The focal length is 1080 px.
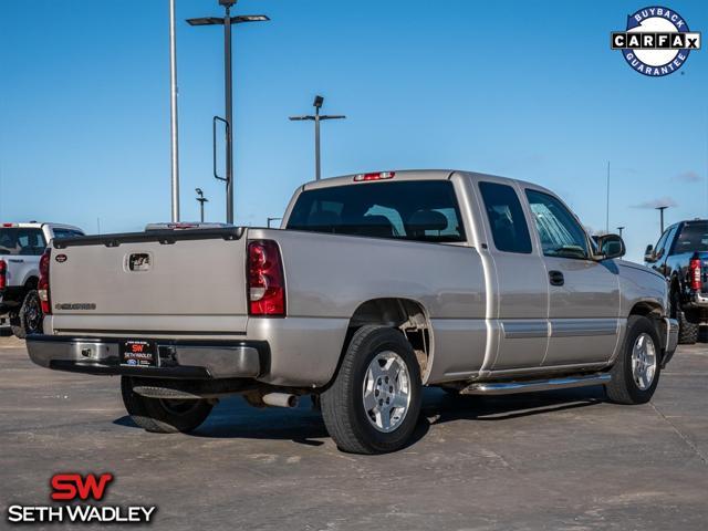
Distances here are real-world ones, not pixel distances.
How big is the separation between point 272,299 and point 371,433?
3.84 feet

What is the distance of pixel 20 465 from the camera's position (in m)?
6.44

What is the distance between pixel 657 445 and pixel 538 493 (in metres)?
1.88

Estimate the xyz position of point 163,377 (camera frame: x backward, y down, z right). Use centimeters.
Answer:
(-648, 67, -114)

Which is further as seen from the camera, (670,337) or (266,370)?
(670,337)

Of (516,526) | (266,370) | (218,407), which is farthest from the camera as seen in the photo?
(218,407)

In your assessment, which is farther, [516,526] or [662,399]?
[662,399]

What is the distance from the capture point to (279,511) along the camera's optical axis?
5.22m

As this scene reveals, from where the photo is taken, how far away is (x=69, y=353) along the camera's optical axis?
6.81 meters

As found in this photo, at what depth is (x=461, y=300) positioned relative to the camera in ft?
24.5

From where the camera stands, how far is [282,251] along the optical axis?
6148 millimetres

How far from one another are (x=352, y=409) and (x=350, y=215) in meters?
2.19

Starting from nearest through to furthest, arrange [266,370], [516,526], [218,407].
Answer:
[516,526] < [266,370] < [218,407]

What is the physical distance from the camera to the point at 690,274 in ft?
51.8

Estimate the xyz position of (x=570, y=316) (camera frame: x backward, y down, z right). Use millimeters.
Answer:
(-8656, 411, 1727)

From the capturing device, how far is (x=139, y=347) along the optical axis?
21.3 ft

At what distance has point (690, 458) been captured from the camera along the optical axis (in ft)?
21.9

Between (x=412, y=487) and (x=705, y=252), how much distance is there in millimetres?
11085

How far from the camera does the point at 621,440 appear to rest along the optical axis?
7.40 metres

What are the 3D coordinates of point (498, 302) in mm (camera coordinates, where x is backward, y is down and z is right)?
(-7789, 266, 1037)

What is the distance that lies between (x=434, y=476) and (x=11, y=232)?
1413 cm

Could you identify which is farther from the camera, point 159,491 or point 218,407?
point 218,407

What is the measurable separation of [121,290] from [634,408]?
4675 mm
